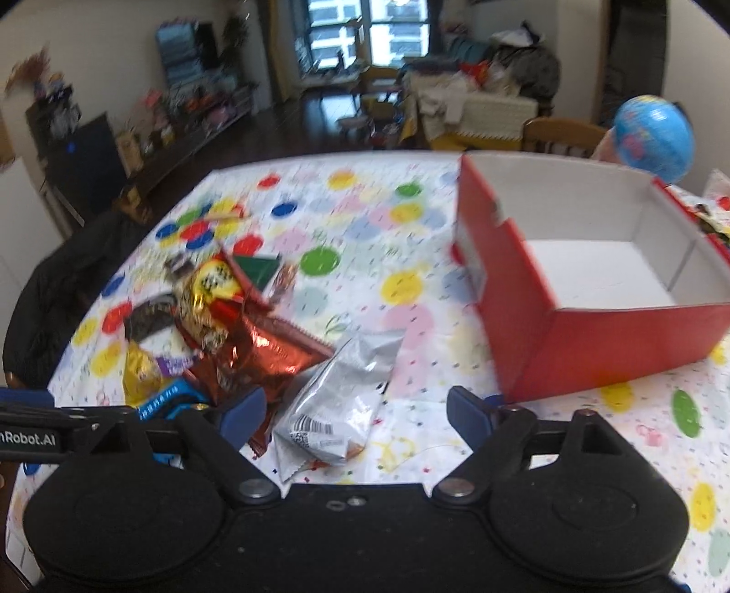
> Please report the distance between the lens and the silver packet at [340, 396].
I'd say 23.7 cm.
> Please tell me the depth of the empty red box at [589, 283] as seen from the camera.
31.3 cm, roughly.
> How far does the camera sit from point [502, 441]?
The depth is 7.3 cm.
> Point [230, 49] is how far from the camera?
It's about 311.0 cm away.
